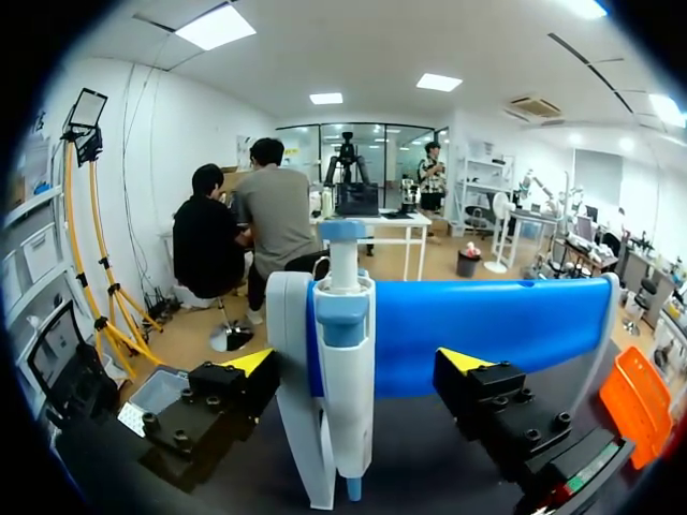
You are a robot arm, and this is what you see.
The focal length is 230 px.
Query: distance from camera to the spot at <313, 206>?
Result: 163.0 centimeters
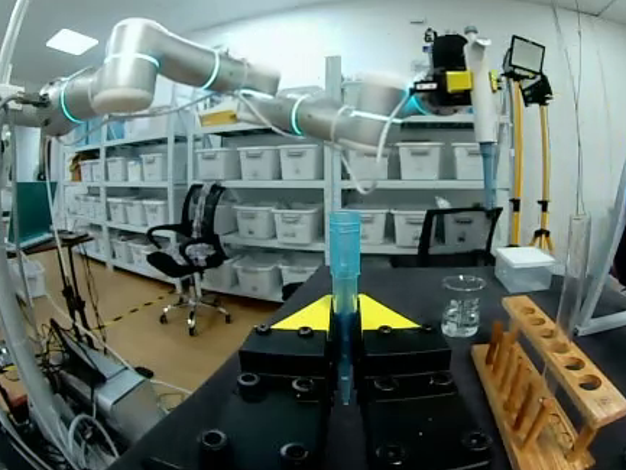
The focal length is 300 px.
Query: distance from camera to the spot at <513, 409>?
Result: 20.7 centimeters
